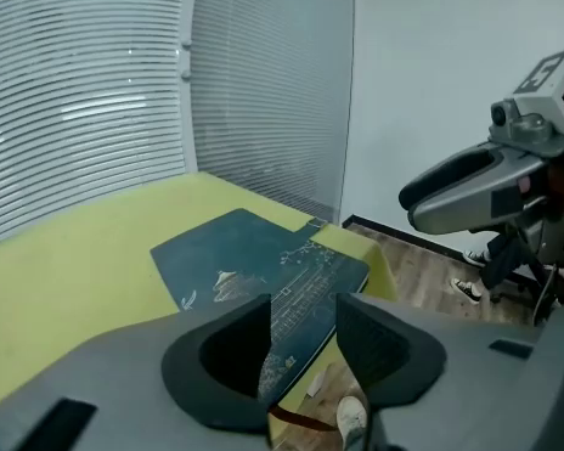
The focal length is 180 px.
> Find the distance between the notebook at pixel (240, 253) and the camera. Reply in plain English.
About 0.194m from the camera.
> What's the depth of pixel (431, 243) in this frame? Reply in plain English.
Roughly 1.222m from the viewpoint.
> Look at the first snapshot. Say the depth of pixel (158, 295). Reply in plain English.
Pixel (158, 295) sits about 0.159m away.
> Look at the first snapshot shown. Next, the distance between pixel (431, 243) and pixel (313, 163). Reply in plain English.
About 1.185m apart.
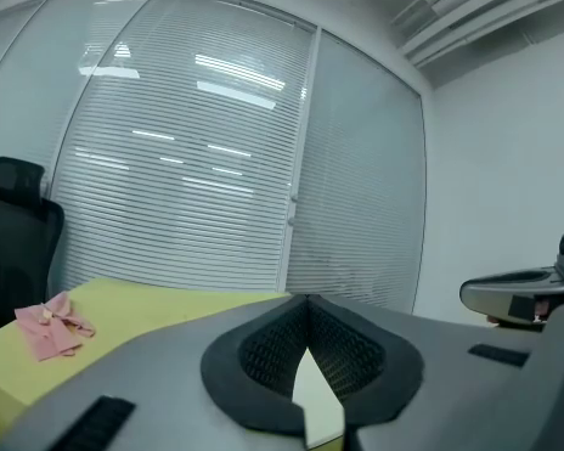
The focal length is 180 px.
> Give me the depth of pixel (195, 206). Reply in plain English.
It's 0.685m away.
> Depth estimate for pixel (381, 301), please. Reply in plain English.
It's roughly 1.024m from the lens.
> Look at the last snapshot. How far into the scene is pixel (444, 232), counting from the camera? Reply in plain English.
About 1.056m from the camera.
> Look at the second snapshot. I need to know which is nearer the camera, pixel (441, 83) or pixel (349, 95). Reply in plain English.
Pixel (349, 95) is nearer the lens.
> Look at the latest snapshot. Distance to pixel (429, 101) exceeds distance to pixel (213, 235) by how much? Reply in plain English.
Around 0.451m, I think.
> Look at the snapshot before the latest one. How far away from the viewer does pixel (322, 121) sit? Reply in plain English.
Looks like 0.941m.
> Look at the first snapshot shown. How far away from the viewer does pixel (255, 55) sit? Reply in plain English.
I'd estimate 0.542m.
